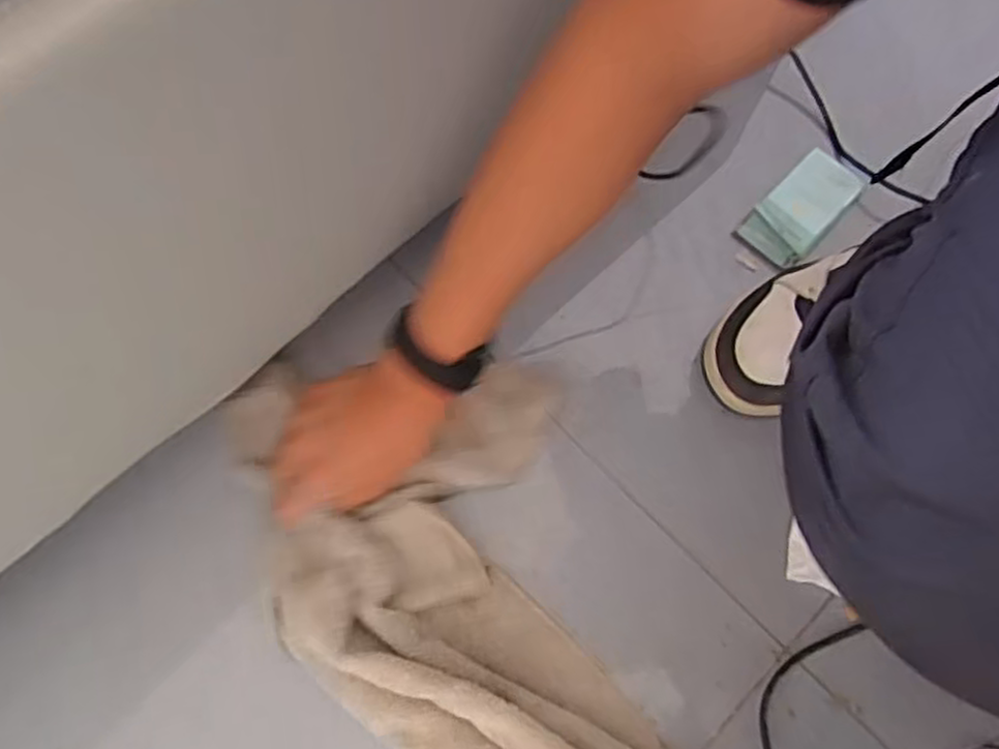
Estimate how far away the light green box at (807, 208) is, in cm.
66.8
